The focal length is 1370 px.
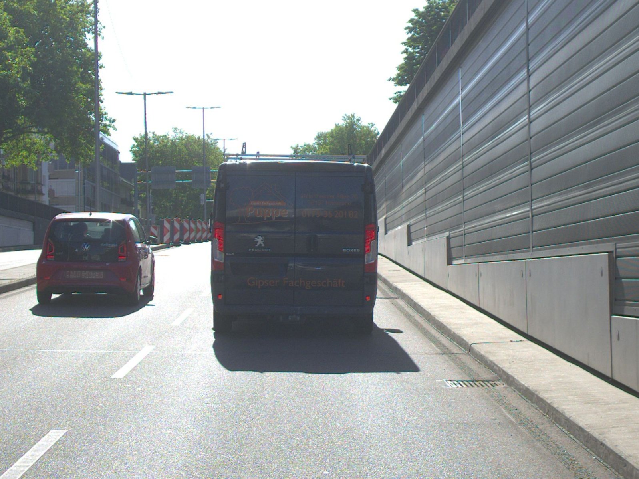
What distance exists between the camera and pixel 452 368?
45.4ft

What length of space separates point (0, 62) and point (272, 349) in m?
60.2

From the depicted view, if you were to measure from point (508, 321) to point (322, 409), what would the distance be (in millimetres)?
7205

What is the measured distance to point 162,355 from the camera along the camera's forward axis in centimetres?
1478

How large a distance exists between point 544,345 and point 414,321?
5281mm

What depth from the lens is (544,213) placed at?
14.5 meters

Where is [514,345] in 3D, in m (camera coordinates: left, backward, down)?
(-2.12, -14.87, 1.14)

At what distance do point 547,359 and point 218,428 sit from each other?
4755mm

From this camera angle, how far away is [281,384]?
1233cm

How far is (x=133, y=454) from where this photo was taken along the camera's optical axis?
8858 millimetres

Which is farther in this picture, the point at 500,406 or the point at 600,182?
the point at 600,182

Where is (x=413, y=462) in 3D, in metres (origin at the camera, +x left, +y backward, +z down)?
(-0.59, -8.60, 1.39)

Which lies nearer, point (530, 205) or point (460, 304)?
point (530, 205)

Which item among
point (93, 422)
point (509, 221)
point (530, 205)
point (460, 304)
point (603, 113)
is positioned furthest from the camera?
point (460, 304)

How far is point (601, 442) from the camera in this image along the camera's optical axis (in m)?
8.75

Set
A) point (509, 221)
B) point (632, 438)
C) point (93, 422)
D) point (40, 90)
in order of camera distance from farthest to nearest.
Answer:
point (40, 90), point (509, 221), point (93, 422), point (632, 438)

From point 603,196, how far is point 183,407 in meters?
4.01

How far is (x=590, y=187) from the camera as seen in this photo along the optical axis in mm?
12357

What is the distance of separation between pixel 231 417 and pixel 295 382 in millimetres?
2238

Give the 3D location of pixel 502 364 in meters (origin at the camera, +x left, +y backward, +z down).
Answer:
(-1.77, -13.20, 1.19)

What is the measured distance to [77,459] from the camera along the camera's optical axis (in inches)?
342

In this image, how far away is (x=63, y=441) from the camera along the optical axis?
9.21 meters

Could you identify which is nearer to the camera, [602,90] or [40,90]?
[602,90]
